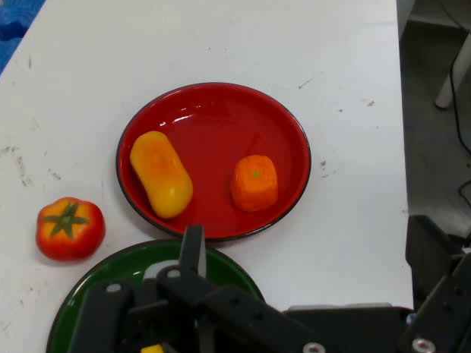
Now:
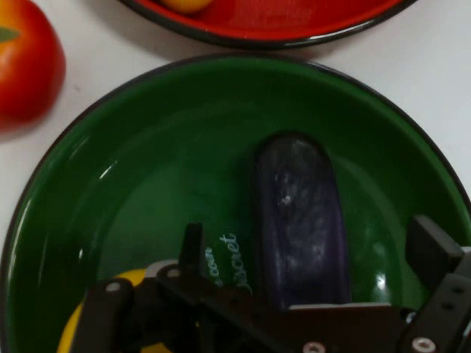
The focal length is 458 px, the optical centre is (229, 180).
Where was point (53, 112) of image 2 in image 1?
[93, 255]
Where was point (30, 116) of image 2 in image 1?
[83, 256]
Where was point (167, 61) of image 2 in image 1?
[153, 238]
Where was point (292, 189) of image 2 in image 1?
hidden
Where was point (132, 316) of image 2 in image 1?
on the gripper
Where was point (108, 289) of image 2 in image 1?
on the gripper
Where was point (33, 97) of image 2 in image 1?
[87, 247]
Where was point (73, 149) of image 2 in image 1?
[99, 273]
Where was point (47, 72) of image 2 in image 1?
[96, 237]
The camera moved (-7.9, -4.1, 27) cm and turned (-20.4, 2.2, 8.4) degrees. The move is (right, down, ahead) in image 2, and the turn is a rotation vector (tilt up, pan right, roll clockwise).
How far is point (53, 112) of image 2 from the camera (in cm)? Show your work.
In image 1: (93, 255)
Lens distortion: small
Corrected for the turn = (93, 255) rotated by (20.4, -2.2, -8.4) degrees = (74, 111)
Shift in x = 74 − 53 = 21 px
Pixels from centre = 74 − 229 = -155 px
Depth = (focal length × move right − pixels from centre × move ahead) ÷ shift = (458 × (-7.9) − (-155) × 27) ÷ 21 = (-3618.2 − (-4185)) ÷ 21 = 566.8 ÷ 21 = 27.0 cm
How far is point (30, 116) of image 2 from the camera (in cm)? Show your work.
In image 1: (83, 256)
Lens distortion: small
Corrected for the turn = (83, 256) rotated by (20.4, -2.2, -8.4) degrees = (65, 114)
Shift in x = 65 − 30 = 35 px
Pixels from centre = 65 − 229 = -164 px
Depth = (focal length × move right − pixels from centre × move ahead) ÷ shift = (458 × (-7.9) − (-164) × 27) ÷ 35 = (-3618.2 − (-4428)) ÷ 35 = 809.8 ÷ 35 = 23.1 cm
